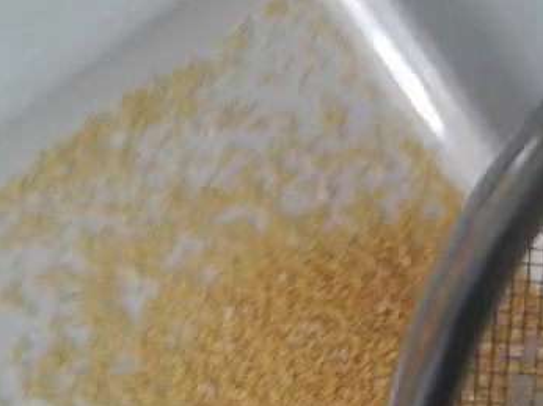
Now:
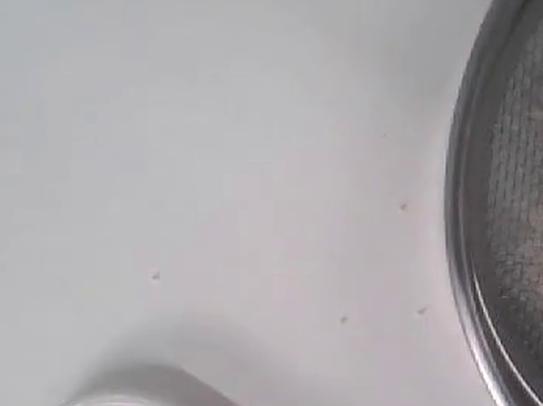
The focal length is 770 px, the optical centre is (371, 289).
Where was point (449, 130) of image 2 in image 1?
out of view
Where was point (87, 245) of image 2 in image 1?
out of view
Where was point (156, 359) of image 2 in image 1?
out of view
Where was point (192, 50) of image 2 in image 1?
out of view
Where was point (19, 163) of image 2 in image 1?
out of view
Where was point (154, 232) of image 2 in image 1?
out of view
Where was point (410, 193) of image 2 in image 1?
out of view
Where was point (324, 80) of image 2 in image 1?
out of view
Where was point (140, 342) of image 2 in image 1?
out of view
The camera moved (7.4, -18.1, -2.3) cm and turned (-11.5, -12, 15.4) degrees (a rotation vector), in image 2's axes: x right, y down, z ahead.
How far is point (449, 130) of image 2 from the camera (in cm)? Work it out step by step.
In image 1: out of view, so can't triangulate
Depth: about 22.7 cm
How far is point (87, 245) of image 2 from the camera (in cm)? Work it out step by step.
In image 1: out of view, so can't triangulate
Depth: about 24.1 cm
